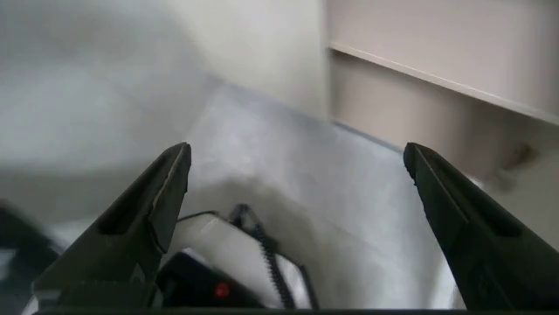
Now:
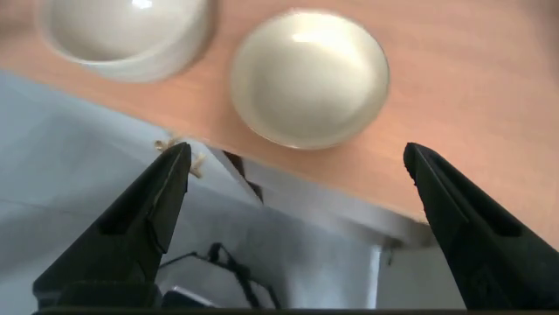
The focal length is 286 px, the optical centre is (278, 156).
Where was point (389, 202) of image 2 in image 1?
out of view
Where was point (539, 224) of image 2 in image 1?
out of view
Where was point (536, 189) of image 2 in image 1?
out of view
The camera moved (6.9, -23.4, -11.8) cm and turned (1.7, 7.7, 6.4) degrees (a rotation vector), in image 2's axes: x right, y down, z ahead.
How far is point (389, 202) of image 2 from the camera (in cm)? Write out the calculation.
Match in image 1: out of view, so can't triangulate
Estimated depth ≈ 23.8 cm
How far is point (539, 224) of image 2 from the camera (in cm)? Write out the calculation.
Match in image 1: out of view, so can't triangulate
Estimated depth ≈ 22.5 cm
